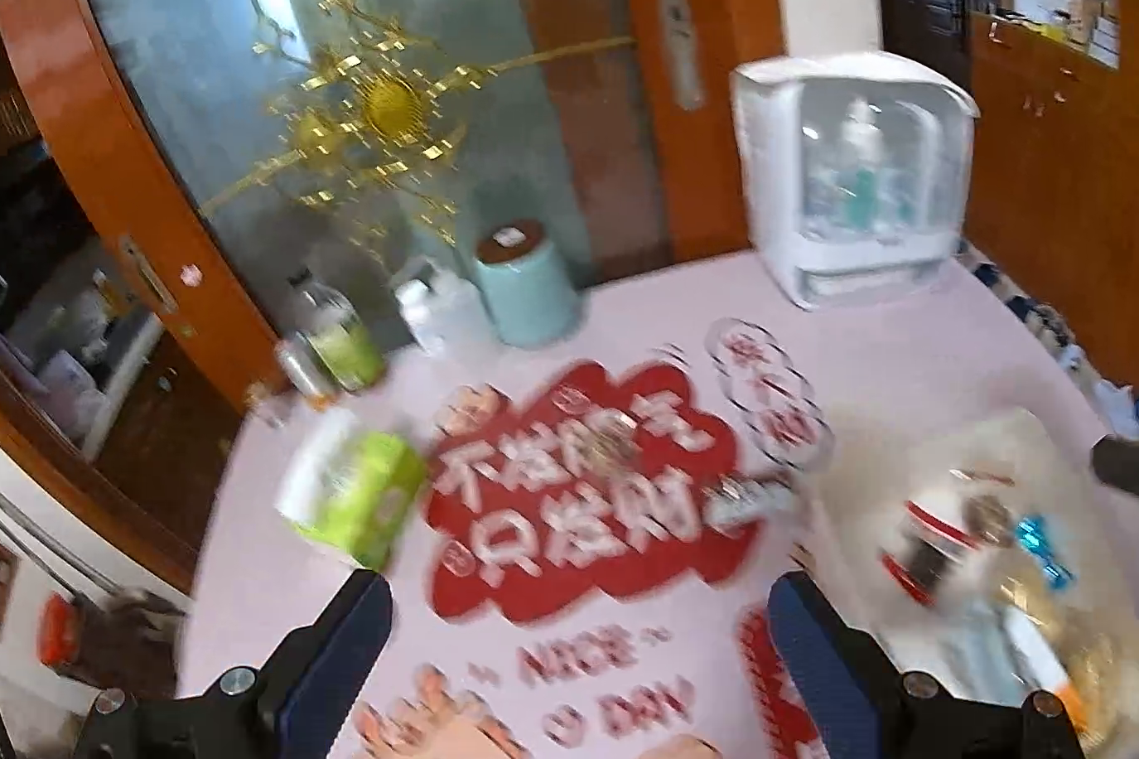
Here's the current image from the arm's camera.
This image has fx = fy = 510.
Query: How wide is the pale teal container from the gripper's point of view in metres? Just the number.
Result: 0.105
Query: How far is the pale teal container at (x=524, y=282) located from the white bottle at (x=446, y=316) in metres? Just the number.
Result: 0.103
